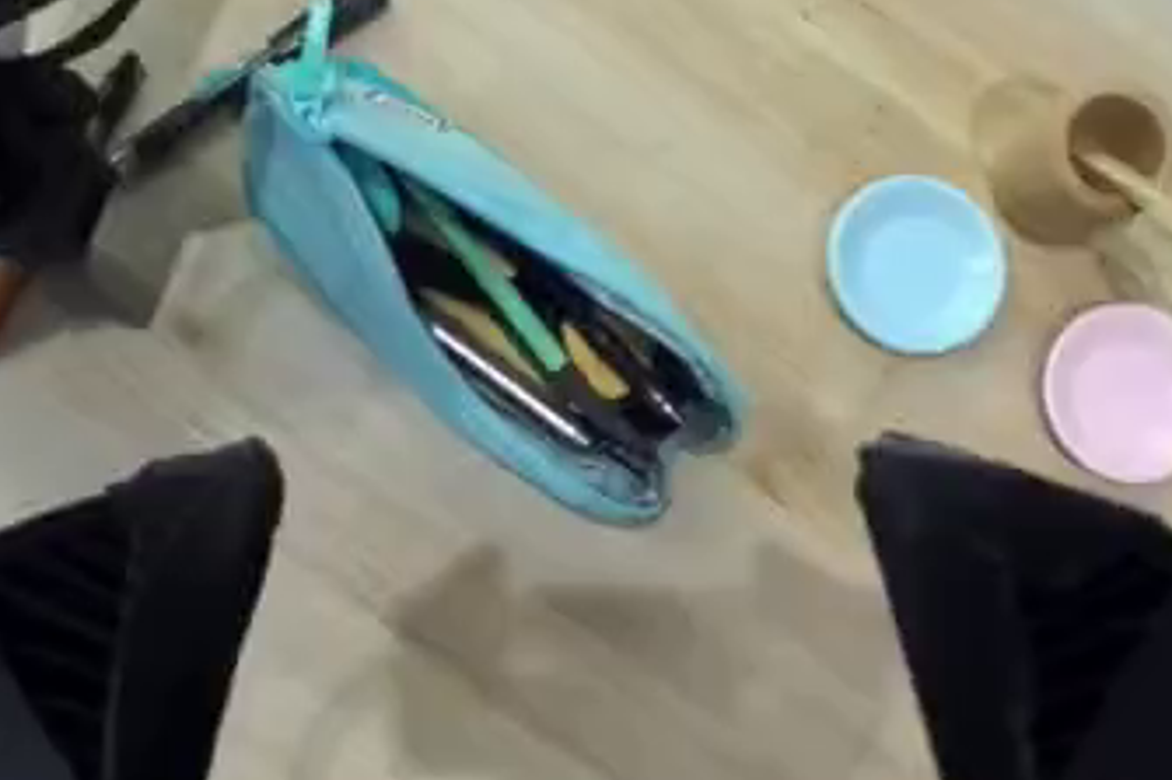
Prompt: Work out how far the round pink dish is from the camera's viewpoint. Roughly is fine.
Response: 57 centimeters

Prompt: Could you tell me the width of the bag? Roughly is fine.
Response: 9 centimeters

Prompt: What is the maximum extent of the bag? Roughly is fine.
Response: 21 centimeters

